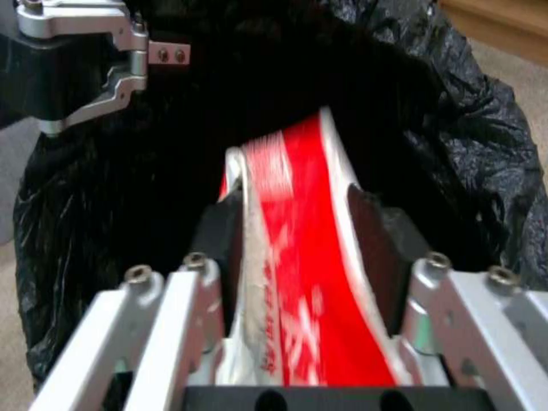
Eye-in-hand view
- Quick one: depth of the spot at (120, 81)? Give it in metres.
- 0.154 metres.
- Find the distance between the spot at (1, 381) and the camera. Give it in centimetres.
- Around 44.1 centimetres.
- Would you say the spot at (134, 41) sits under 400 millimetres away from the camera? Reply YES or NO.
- YES
